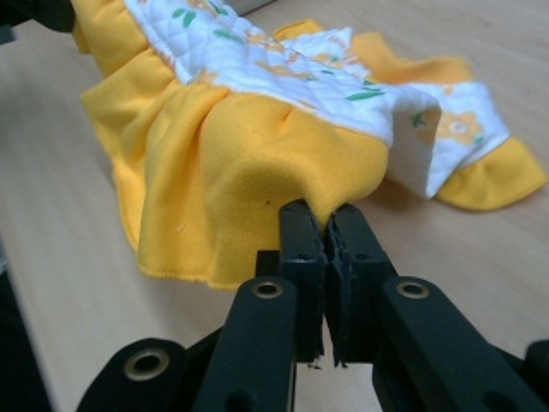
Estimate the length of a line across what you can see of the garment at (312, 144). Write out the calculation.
Physical span ≈ 17.9 cm
Edge pixels: (103, 144), (433, 144)
Apparent span = 433 - 103 = 330 px
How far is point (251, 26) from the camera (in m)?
0.198
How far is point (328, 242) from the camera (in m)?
0.093
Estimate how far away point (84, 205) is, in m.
0.254
